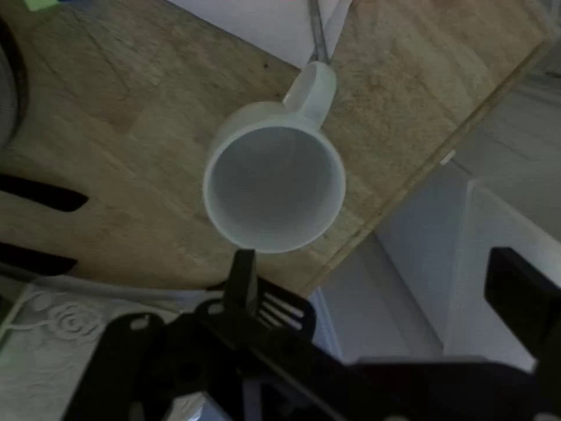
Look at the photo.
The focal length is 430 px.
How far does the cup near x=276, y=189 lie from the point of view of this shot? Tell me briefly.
The estimated depth of the cup near x=276, y=189 from the camera is 36.1 centimeters.

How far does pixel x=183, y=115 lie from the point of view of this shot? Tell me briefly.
The estimated depth of pixel x=183, y=115 from the camera is 36.0 centimeters.

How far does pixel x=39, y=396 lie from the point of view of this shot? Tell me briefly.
The estimated depth of pixel x=39, y=396 from the camera is 36.6 centimeters.

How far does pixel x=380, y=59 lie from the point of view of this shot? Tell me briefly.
The estimated depth of pixel x=380, y=59 from the camera is 35.3 centimeters.

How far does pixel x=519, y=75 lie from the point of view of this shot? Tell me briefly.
The estimated depth of pixel x=519, y=75 from the camera is 37.4 centimeters.

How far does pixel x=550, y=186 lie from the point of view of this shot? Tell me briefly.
The estimated depth of pixel x=550, y=186 from the camera is 52.2 centimeters.

